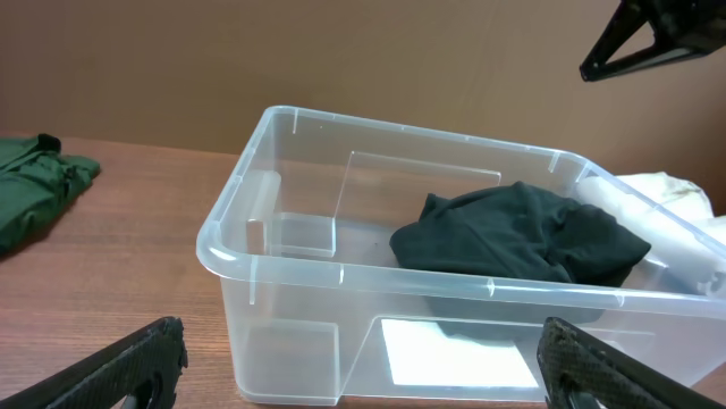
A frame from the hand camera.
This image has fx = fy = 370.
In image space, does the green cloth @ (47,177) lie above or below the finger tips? Above.
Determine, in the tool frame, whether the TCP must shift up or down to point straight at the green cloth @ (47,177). Down.
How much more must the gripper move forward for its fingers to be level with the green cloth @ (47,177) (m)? About 0.28 meters.
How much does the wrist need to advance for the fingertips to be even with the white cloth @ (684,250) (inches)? About 7 inches.
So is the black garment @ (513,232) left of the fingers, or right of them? Right.
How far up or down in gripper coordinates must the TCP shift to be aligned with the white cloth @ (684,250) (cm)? Down 10 centimeters.
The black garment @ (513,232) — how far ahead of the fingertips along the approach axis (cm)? About 25 centimeters.
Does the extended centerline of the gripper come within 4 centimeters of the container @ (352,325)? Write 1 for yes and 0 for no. 0
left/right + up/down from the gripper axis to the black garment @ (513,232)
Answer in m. Right 0.15 meters and down 0.11 meters.
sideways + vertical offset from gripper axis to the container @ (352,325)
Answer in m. Left 0.01 meters and down 0.09 meters.
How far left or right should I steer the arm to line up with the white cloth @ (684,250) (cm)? Right 27 centimeters.
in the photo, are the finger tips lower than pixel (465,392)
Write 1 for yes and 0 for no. 0.
